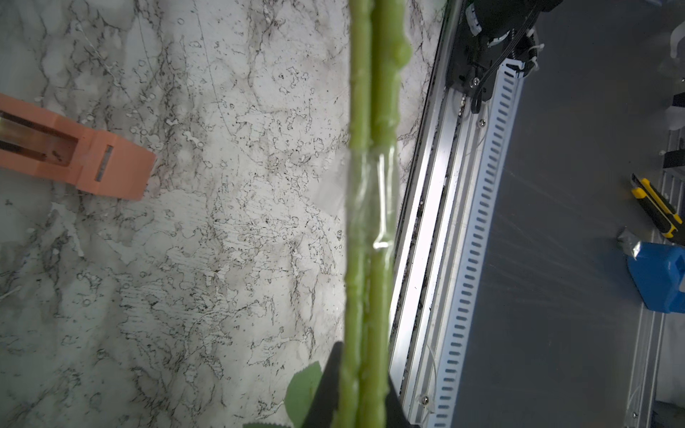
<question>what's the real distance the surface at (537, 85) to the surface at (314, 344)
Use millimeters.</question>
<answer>about 471mm</answer>
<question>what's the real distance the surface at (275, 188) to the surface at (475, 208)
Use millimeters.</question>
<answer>about 263mm</answer>
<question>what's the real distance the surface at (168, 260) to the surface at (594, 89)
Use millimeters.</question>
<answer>about 665mm</answer>
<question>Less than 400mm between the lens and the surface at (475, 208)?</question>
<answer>yes</answer>
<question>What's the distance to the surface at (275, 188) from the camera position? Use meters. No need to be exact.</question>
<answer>about 0.25m</answer>
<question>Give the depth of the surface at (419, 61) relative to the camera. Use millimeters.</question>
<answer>about 305mm</answer>
